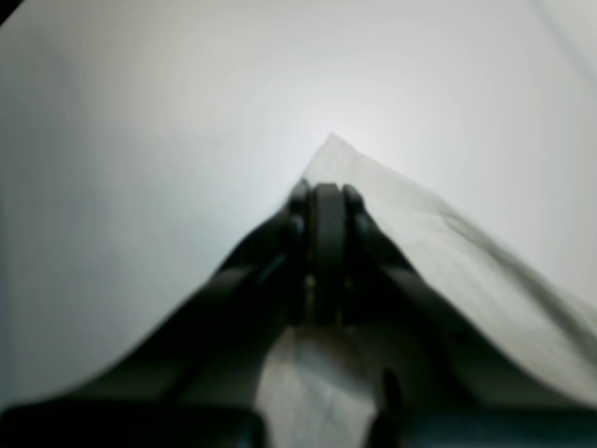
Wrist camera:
### Distance of pixel (x=571, y=155) from the lens? Roughly is fine.
Pixel (x=571, y=155) lies at roughly 25 cm from the camera.

### How far are pixel (x=515, y=247) and pixel (x=529, y=160) from each other? Roughly is fine.
Pixel (x=529, y=160) lies at a distance from pixel (x=515, y=247) of about 7 cm.

### Pixel (x=147, y=275) or pixel (x=559, y=122): which one is nearer the camera?
Of pixel (x=147, y=275) and pixel (x=559, y=122), nearest the camera position is pixel (x=147, y=275).

### Give me the range from the camera to pixel (x=515, y=247). Roughly is fine.
Looking through the camera, pixel (x=515, y=247) is about 22 cm away.

### Is pixel (x=120, y=78) less than 50 cm away from where the picture was taken? True or false?
True

### Looking at this photo, what's the depth of pixel (x=154, y=45)? Roughly is fine.
The distance between the lens and pixel (x=154, y=45) is 23 cm.

